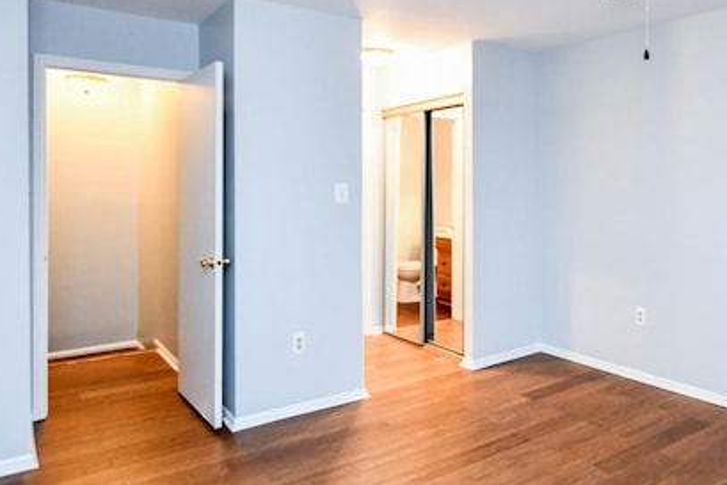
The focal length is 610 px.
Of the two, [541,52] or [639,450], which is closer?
[639,450]

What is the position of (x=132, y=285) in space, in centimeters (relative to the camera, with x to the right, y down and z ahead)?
(-188, 36, 526)

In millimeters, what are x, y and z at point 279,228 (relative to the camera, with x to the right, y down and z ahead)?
(-445, -76, 3409)

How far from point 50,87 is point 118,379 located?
2266 millimetres

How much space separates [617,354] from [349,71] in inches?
100

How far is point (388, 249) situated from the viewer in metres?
5.41

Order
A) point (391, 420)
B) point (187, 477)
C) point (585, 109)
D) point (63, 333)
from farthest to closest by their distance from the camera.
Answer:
point (63, 333) > point (585, 109) > point (391, 420) > point (187, 477)

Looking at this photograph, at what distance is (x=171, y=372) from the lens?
14.5 feet

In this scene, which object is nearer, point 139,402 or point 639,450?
point 639,450

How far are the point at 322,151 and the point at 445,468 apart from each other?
1832 mm

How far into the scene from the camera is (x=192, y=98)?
352 cm

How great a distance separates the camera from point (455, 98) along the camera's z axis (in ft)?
14.0

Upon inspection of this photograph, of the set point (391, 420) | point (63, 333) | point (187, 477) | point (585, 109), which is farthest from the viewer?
point (63, 333)

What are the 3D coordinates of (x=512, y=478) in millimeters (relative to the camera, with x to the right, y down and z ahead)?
(658, 1039, 2601)

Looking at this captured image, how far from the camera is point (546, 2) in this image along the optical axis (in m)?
3.22

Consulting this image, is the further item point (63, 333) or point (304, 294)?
point (63, 333)

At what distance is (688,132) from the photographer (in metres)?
3.48

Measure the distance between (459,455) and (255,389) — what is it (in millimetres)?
1176

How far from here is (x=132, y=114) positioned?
5172 mm

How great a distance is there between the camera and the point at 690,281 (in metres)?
3.50

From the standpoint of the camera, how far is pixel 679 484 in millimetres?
2479

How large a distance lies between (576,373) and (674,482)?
1.53m

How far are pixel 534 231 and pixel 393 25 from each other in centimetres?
181
